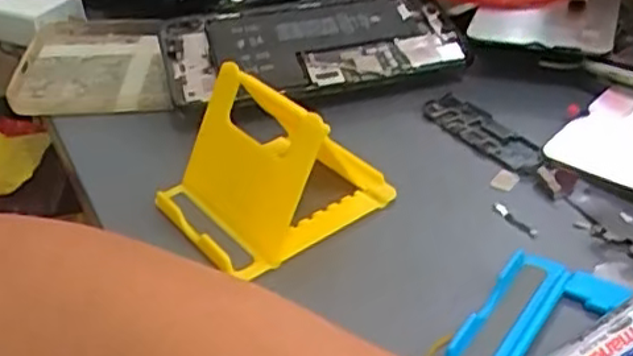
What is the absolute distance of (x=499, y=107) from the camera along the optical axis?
363mm

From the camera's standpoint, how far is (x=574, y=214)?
0.986ft

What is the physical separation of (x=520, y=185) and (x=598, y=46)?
0.306 ft

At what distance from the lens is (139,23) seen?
0.437 m

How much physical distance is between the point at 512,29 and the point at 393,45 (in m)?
0.062

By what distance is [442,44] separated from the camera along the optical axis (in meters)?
0.389

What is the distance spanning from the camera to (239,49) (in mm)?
385

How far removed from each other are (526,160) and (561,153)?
0.047ft

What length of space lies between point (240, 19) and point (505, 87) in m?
0.146

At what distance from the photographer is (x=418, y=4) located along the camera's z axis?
41.2cm

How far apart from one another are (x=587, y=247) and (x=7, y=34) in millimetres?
373

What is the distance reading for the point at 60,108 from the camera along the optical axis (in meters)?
0.398

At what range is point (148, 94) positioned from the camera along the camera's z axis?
0.386m

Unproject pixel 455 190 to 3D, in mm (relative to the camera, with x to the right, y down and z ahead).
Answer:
(58, 5, 316)

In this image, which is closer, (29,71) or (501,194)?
(501,194)

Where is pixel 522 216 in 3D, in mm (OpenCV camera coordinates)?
(83, 16, 302)

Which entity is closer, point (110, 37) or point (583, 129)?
point (583, 129)

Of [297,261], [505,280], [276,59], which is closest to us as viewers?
[505,280]

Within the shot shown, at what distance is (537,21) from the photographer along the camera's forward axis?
397mm

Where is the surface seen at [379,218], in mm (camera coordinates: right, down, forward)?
(26, 16, 307)

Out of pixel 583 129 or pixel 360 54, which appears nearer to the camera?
pixel 583 129

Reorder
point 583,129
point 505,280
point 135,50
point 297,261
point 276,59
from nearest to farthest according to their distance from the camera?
1. point 505,280
2. point 297,261
3. point 583,129
4. point 276,59
5. point 135,50
